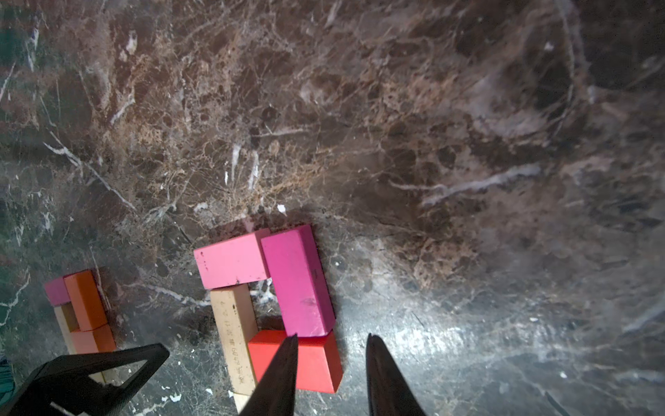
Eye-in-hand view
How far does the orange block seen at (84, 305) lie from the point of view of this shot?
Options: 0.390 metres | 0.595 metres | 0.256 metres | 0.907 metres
0.256 metres
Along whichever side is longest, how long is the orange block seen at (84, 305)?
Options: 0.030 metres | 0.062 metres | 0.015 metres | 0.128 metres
0.062 metres
